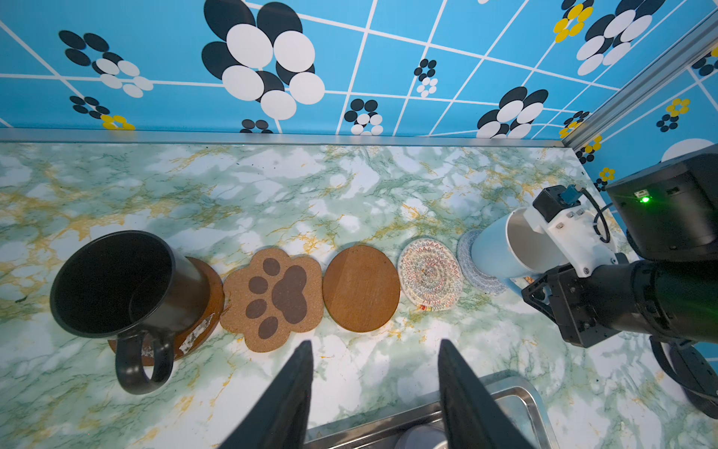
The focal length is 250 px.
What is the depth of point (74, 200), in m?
0.317
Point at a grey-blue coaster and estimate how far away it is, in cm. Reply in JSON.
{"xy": [482, 281], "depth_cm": 40.0}
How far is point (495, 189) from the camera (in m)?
0.506
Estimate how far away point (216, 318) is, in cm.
29.6
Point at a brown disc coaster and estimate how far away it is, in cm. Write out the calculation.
Location: (362, 290)
Endpoints: (323, 288), (400, 288)
Apparent size = 400 − 323 = 77 px
True size ≈ 10.8 cm
Depth = focal length × true size ÷ apparent size = 250 × 10.8 ÷ 77 = 35.1 cm
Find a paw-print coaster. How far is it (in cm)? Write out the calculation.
Location: (273, 292)
Endpoints: (227, 296), (322, 306)
Apparent size = √((322 − 227)² + (306 − 296)²) = 96 px
True size ≈ 11.9 cm
Depth = focal length × true size ÷ apparent size = 250 × 11.9 ÷ 96 = 31.0 cm
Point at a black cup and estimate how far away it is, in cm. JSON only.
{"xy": [131, 289], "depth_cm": 27.0}
